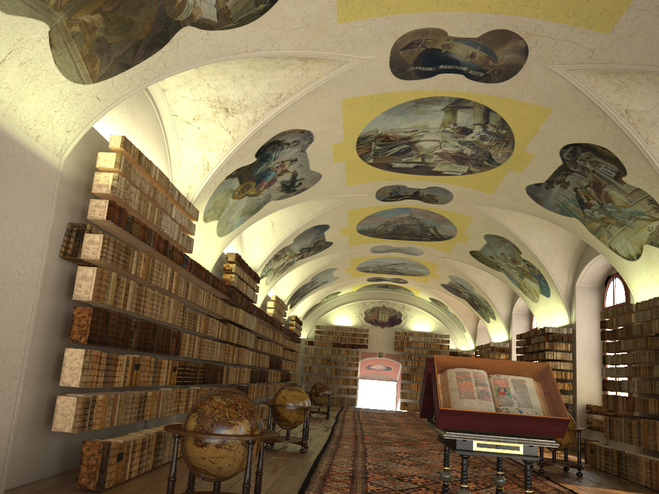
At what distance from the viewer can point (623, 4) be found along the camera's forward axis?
8.22m

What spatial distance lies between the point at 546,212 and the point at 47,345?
514 inches

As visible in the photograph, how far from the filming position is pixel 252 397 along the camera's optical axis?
769 inches

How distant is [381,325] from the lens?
121 feet

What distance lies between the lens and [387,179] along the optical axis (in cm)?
1669

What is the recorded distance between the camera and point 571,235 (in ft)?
59.1

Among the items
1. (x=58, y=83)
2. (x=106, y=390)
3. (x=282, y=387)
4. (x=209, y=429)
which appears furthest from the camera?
(x=282, y=387)

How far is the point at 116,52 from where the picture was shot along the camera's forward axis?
735 cm

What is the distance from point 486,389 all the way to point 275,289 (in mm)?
22022

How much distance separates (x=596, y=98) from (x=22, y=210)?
9614mm

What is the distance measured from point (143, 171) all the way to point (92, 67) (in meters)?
2.07

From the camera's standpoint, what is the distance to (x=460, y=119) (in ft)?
41.8

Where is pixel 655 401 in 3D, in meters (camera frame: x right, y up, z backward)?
(6.67, -2.92, -11.68)

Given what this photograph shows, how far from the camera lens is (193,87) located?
10595 millimetres

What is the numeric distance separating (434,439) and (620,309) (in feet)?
23.4

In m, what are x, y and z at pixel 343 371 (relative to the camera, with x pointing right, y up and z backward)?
(0.86, -7.03, -35.46)

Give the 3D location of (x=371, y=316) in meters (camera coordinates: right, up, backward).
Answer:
(2.73, -3.74, -36.93)

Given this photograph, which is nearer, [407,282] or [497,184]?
[497,184]

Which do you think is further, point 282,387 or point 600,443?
point 600,443

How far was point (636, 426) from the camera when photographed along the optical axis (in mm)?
12481

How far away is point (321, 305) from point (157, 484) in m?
29.2

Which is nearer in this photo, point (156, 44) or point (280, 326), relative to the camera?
point (156, 44)

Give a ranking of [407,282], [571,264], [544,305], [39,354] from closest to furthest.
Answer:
[39,354] < [571,264] < [544,305] < [407,282]
